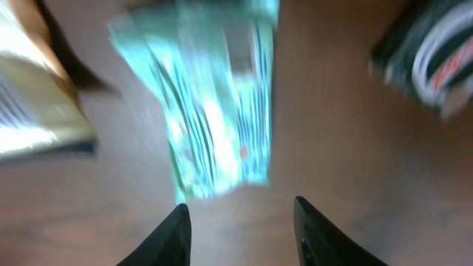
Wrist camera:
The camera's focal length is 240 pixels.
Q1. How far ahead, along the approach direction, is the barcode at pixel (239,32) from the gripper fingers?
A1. 5.5 centimetres

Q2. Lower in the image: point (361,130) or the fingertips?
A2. the fingertips

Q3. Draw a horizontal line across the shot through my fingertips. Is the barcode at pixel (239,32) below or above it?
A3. above

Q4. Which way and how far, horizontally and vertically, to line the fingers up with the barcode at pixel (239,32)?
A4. right 0.2 centimetres, then up 6.7 centimetres

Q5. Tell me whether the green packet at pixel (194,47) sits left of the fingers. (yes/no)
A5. yes

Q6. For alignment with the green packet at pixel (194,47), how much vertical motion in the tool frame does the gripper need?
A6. up 6.0 centimetres

